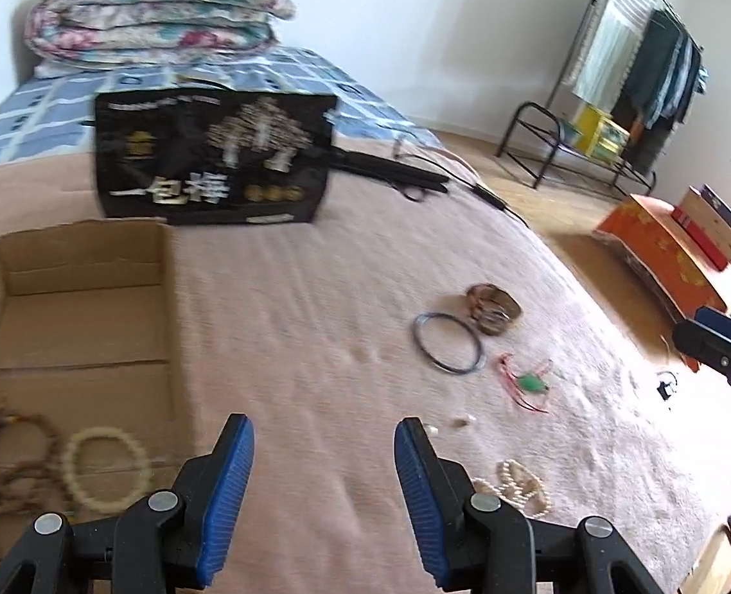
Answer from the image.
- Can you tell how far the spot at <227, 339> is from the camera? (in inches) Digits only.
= 11.3
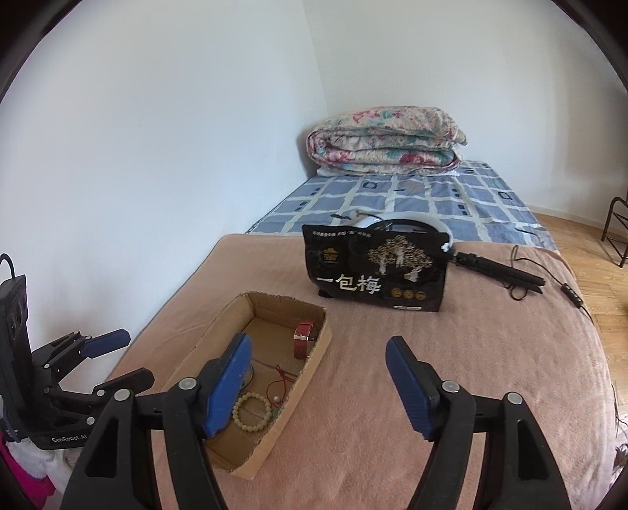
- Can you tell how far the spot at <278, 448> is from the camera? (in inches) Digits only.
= 9.6
